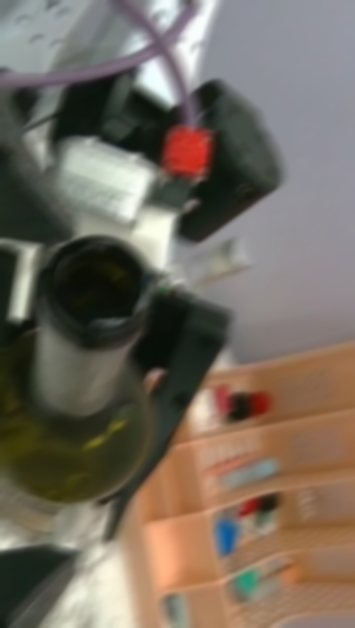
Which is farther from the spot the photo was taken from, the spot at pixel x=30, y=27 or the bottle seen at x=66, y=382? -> the spot at pixel x=30, y=27
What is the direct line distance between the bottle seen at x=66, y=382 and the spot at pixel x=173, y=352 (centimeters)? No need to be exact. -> around 12 centimeters
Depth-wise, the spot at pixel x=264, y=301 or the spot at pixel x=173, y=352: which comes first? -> the spot at pixel x=173, y=352
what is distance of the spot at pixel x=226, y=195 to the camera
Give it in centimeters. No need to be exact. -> around 36 centimeters
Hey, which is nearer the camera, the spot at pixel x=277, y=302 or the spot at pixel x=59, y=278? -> the spot at pixel x=59, y=278
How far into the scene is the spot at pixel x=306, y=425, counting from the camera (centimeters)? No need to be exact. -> around 92 centimeters
